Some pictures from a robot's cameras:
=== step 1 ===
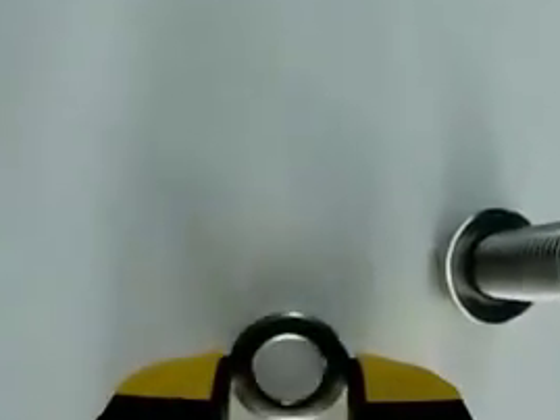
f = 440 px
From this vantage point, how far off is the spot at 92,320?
13.5 centimetres.
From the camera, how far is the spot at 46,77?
14.6 centimetres.
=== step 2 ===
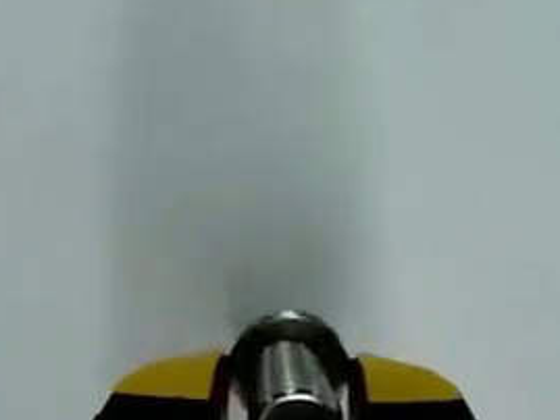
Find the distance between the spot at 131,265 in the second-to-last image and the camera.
13.7 centimetres.
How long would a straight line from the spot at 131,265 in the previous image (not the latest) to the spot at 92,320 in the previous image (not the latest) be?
2.4 centimetres.
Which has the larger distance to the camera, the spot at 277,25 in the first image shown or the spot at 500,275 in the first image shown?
The spot at 277,25 in the first image shown.
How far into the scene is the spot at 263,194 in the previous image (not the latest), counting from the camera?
14.0 centimetres.
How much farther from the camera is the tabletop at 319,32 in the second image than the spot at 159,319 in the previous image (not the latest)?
2.1 centimetres.
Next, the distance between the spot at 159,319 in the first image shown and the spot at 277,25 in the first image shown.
10.8 centimetres.
